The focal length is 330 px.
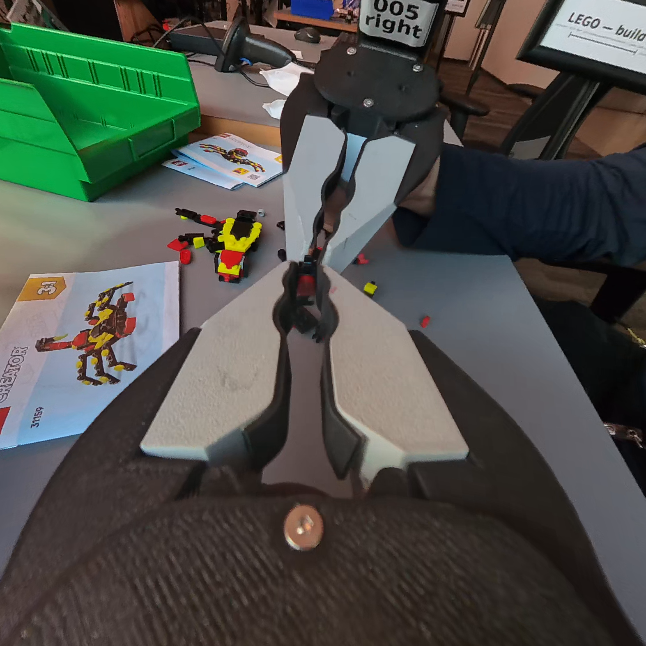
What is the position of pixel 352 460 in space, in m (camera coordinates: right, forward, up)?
(0.006, 0.075, -0.029)

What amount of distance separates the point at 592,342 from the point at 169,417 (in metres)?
0.536

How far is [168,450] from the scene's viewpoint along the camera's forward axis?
65mm

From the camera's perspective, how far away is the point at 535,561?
5.3 cm

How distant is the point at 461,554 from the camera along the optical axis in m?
0.051

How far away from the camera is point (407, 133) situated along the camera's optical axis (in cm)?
17.4

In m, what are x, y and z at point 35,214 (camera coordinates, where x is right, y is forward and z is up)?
(-0.263, 0.280, 0.100)

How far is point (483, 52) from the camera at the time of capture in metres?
2.074

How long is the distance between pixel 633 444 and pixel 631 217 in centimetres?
20.6

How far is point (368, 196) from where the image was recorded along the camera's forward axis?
163 mm

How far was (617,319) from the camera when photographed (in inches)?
22.08

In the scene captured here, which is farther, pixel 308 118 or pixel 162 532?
pixel 308 118

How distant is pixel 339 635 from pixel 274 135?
52.0cm

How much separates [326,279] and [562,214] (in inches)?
11.73

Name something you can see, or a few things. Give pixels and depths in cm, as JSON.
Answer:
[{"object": "worktop", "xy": [468, 329], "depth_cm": 26.2}, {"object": "half-built model", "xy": [234, 243], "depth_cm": 26.2}]

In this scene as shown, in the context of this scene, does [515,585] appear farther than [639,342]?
No

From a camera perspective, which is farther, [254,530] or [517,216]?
[517,216]

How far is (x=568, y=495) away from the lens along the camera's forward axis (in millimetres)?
188
